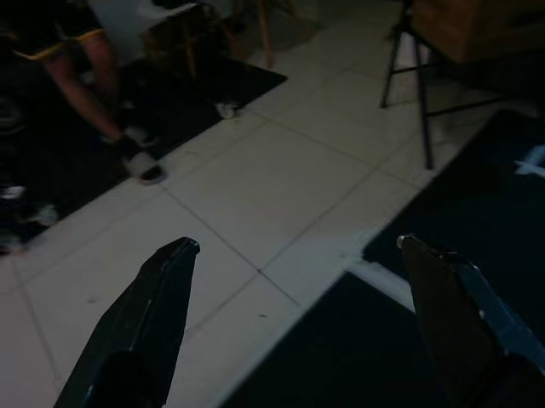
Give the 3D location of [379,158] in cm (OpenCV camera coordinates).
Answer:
(36.1, -16.1, 123.1)

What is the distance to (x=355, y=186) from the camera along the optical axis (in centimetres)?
115.5

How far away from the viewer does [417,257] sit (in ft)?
0.328

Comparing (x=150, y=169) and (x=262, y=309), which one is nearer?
(x=262, y=309)

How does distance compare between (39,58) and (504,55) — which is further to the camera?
(39,58)

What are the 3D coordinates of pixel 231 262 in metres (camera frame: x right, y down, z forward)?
(-0.133, 0.170, 1.027)

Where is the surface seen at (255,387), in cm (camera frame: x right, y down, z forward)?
(-4.7, 41.2, 78.6)

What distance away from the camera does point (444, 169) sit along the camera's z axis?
3.731 feet

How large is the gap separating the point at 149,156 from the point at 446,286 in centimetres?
138.0

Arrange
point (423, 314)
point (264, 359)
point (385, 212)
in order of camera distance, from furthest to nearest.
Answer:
point (385, 212), point (264, 359), point (423, 314)

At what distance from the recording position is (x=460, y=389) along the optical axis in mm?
78

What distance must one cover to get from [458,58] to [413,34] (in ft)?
0.803

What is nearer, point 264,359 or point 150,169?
point 264,359

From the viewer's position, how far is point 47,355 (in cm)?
91.5

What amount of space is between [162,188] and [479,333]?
131.8 cm

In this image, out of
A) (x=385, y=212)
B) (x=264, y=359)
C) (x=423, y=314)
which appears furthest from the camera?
(x=385, y=212)

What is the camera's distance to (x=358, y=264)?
95.0 centimetres

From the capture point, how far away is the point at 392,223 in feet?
3.351

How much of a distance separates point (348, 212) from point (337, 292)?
0.276 metres

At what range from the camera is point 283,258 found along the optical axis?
1.005 m

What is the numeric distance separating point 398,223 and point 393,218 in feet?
0.090

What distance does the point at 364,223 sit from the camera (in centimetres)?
104.3

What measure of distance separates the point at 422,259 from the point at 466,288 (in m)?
0.022
